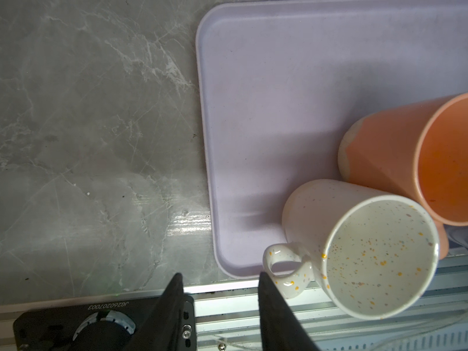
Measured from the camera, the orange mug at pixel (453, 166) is 17.8 cm away.
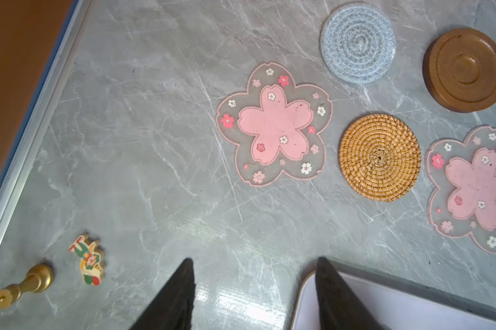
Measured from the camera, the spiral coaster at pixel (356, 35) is 30.2 cm away.
